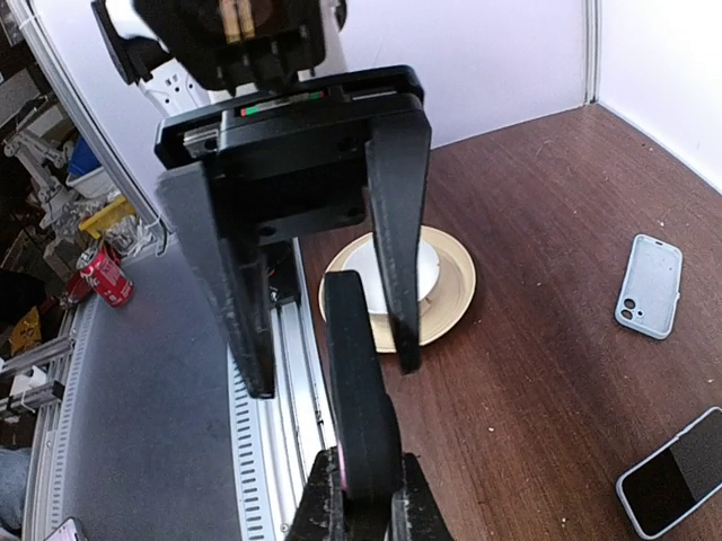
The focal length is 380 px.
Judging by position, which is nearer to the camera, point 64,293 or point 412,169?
point 412,169

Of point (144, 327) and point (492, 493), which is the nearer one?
point (492, 493)

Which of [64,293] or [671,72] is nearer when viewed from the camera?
[671,72]

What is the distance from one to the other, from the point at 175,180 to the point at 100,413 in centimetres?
57.1

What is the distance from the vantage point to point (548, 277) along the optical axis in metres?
0.449

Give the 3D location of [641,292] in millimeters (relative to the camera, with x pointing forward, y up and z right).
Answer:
(389, -30, 340)

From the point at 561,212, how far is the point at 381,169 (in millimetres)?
494

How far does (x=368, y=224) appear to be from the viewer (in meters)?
0.602

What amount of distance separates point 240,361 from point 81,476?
0.561 metres

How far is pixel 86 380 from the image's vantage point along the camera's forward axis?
0.526 meters

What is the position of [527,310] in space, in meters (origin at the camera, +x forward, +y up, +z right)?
(0.428, -0.051, 0.192)

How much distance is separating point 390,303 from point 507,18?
73.8 cm

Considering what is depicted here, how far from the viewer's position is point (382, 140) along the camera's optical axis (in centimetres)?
11.4

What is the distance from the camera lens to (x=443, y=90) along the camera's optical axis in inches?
26.71

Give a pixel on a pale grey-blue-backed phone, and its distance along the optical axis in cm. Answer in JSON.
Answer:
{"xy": [651, 285], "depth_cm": 39.0}

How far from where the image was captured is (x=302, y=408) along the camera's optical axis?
16.36 inches

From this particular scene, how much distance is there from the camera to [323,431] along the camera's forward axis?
0.395m

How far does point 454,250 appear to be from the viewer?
1.596 ft
